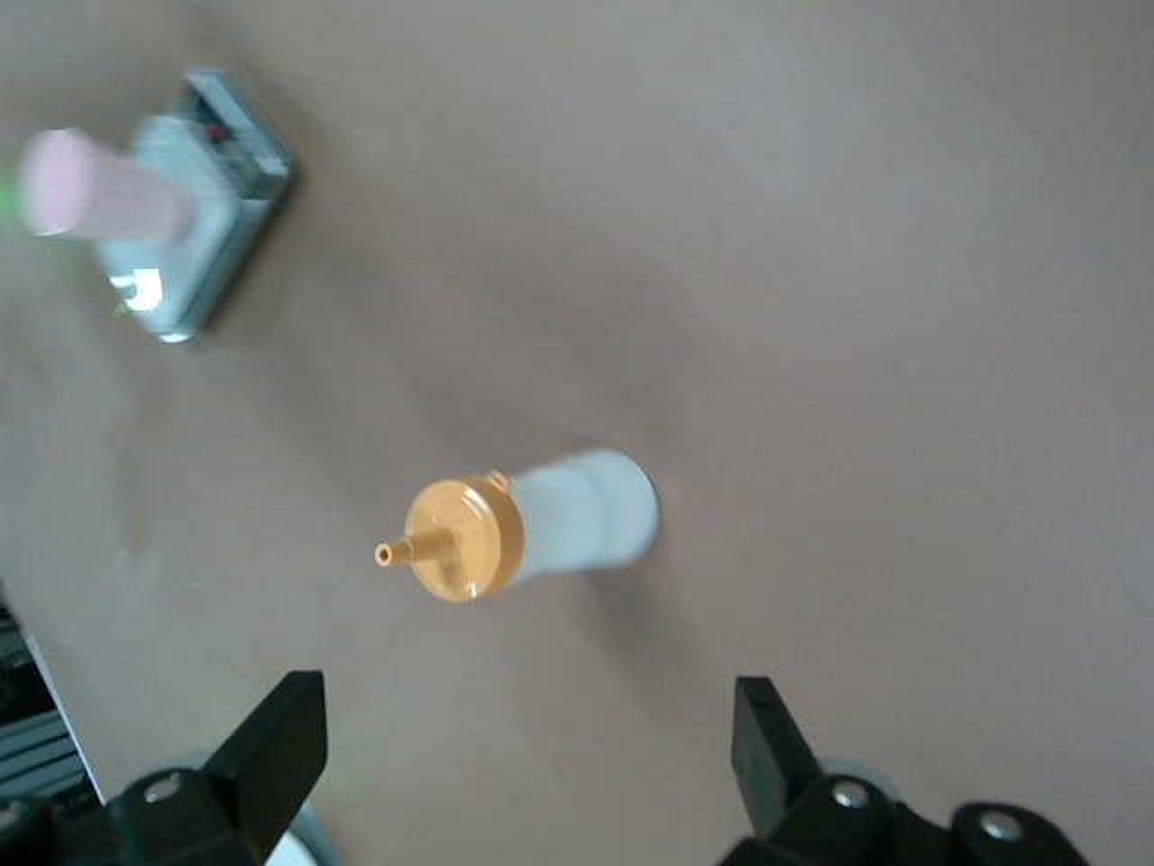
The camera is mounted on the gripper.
Moving at the same steady speed straight from the camera, which could the gripper reach last, the bottle near 579,513 or the pink cup?
The pink cup.
Would nudging the bottle near 579,513 rightward in the camera's view give it more room from the pink cup?
Yes.
Which is nearer to bumping into the top border of the picture: the pink cup or the bottle near 579,513?
The pink cup.
Suppose the image were accidentally flipped horizontally. Would the bottle near 579,513 then show up to the left or right of the pink cup?
Left.
If a banner gradually covered the image from the bottom up, which of the bottle near 579,513 or the pink cup would be hidden first?
The bottle.
Which of the pink cup or the bottle near 579,513 would a ball rolled straight from the camera at constant speed take longer to hit, if aimed at each in turn?
The pink cup.
